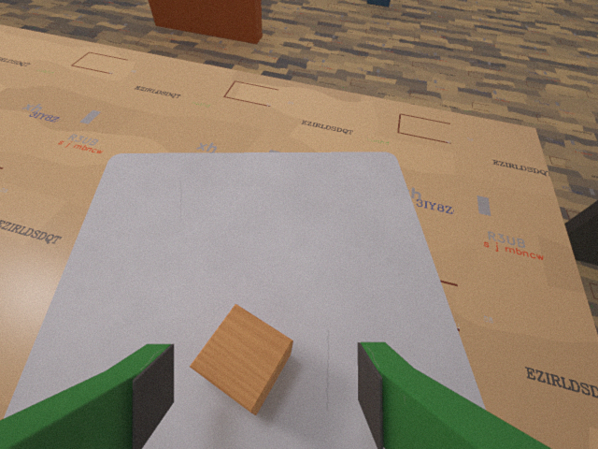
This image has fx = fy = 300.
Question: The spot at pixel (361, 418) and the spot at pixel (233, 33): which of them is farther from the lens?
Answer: spot at pixel (233, 33)

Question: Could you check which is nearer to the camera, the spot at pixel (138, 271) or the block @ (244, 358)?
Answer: block @ (244, 358)

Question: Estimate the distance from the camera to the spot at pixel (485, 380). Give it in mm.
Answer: 178

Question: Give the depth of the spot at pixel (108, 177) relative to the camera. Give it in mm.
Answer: 245

